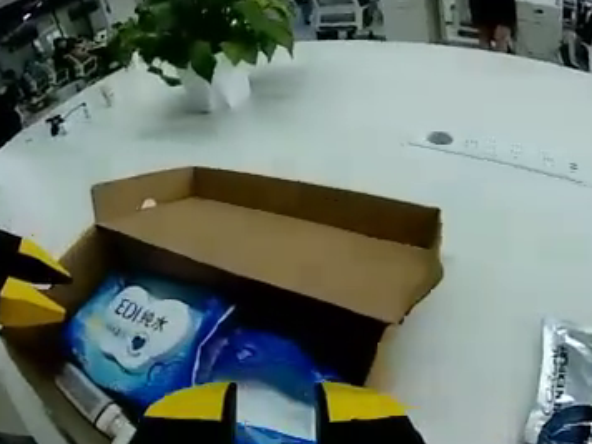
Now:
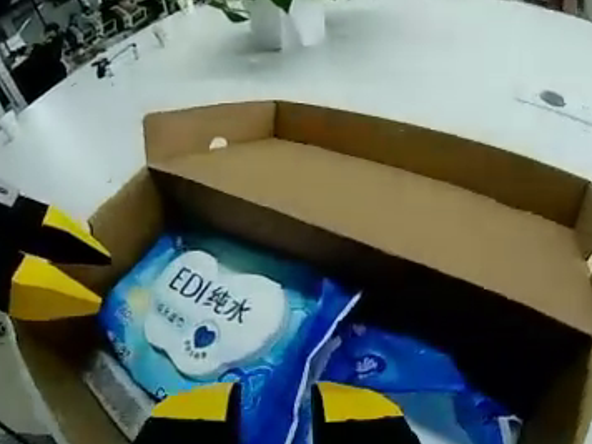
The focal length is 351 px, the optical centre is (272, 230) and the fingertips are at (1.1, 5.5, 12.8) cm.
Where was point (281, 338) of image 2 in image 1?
[188, 339]
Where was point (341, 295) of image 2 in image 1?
[223, 307]
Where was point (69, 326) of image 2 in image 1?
[41, 337]
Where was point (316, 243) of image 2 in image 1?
[218, 277]
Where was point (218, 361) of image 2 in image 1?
[147, 357]
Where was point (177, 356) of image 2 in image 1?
[121, 358]
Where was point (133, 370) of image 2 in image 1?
[91, 373]
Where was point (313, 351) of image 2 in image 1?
[201, 344]
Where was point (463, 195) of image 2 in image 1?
[337, 233]
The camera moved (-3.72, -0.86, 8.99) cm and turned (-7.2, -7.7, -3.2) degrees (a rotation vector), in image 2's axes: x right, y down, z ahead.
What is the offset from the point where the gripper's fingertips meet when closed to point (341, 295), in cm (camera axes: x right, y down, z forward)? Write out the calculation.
In image 1: (223, 307)
Lens distortion: small
Corrected for the turn = (223, 307) rotated by (7.2, 7.7, 3.2) degrees = (268, 260)
Shift in x = 268 − 341 = -73 px
Pixels from centre = 268 − 272 = -4 px
Depth = (focal length × move right − pixels from centre × move ahead) ÷ shift = (351 × (-3.72) − (-4) × 8.99) ÷ (-73) = (-1305.72 − (-35.96)) ÷ (-73) = -1269.76 ÷ (-73) = 17.4 cm
Right of the camera = (x − centre x) × depth ÷ focal length = (341 − 272) × 17.4 ÷ 351 = 3.4 cm
Down from the camera = (y − centre y) × depth ÷ focal length = (295 − 230) × 17.4 ÷ 351 = 3.2 cm
Offset = (right, down, depth) − fingertips = (3.4, 3.2, 17.4) − (1.1, 5.5, 12.8) = (2.3, -2.3, 4.6) cm
Would closing now pinch that exact spot? no
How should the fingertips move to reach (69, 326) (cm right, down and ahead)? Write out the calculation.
In image 1: (41, 337)
Lens distortion: too large to triangulate
Depth by eye ≈ 22.1 cm
Right of the camera ≈ -15.0 cm
Down from the camera ≈ 7.2 cm
Offset = (right, down, depth) − fingertips = (-15.0, 7.2, 22.1) − (1.1, 5.5, 12.8) = (-16.1, 1.7, 9.3) cm
Would closing now pinch that exact spot? no
